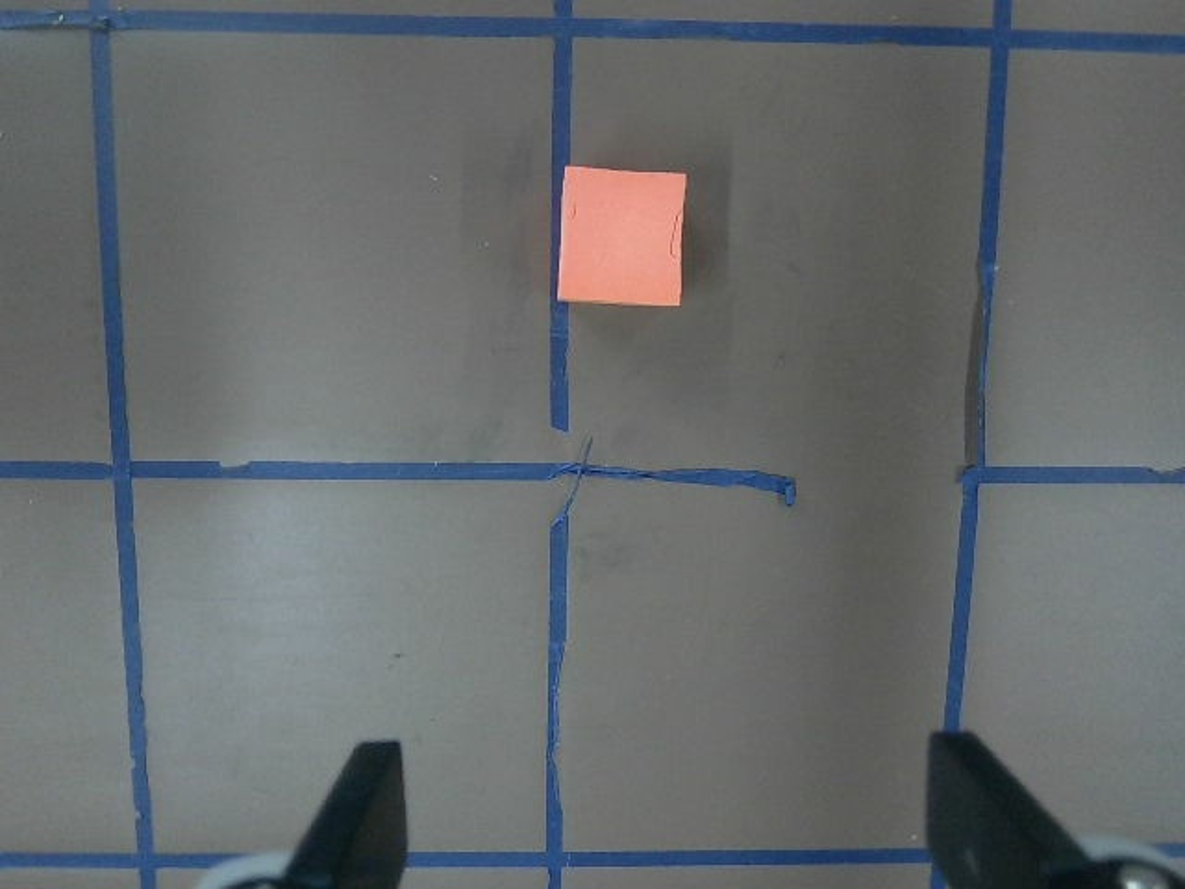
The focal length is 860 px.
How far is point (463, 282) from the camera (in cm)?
47.1
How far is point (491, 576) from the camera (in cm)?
49.6
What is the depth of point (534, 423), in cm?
48.4
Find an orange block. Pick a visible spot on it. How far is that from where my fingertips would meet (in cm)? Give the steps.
Where the fingertips would meet: at (660, 757), depth ≈ 16.0 cm
Orange block: at (623, 217), depth ≈ 42.1 cm
Ahead = object depth - fingertip depth = 42.1 - 16.0 = 26.1 cm
Right of the fingertips ≈ 0.2 cm
Down from the fingertips ≈ -17.0 cm
Distance = sqrt(ahead^2 + right^2 + down^2) = sqrt(26.1^2 + 0.2^2 + (-17.0)^2) = 31.1 cm
